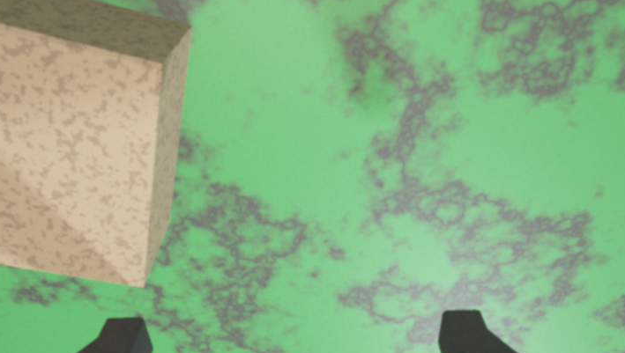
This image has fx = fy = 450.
Between point x=496, y=168 and the box at x=63, y=128, the one closer to the camera is the box at x=63, y=128.
Point x=520, y=80 and the box at x=63, y=128 are 12 cm apart.
The distance between the lens and point x=333, y=25 is 12 cm.
Point x=496, y=80 lies at a distance from point x=279, y=251 of about 9 cm.
The z-distance from the camera to point x=266, y=261 is 16 cm.
Point x=520, y=80 and point x=226, y=202 differ in depth, and the closer of them is point x=520, y=80.
